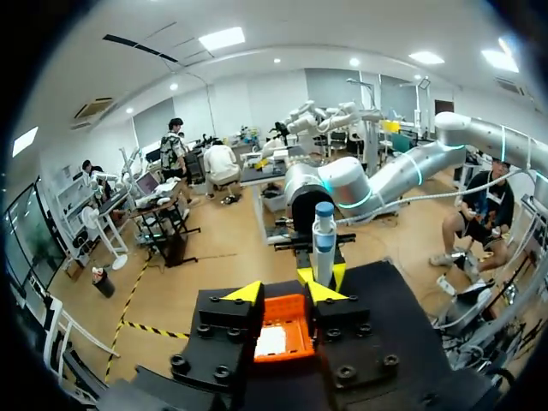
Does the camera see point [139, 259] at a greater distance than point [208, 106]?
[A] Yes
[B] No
B
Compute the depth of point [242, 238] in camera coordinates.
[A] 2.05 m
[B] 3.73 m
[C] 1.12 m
A
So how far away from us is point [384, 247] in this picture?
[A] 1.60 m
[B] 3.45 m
A
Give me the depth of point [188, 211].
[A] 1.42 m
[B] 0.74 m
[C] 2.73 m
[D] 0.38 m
C
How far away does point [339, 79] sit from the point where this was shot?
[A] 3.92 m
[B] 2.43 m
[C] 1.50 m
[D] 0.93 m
A
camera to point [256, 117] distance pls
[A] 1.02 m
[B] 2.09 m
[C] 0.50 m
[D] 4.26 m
D
